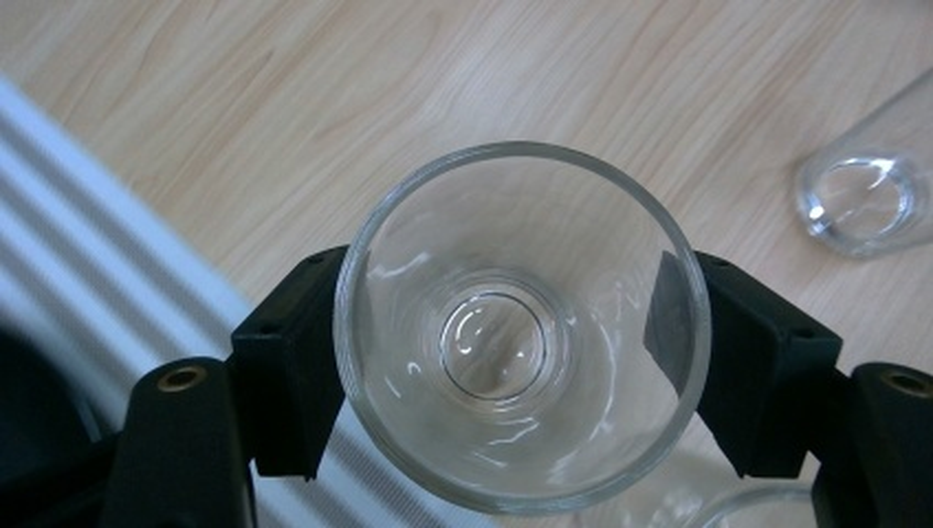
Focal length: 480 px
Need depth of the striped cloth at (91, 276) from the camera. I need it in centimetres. It's about 24.3 cm away.
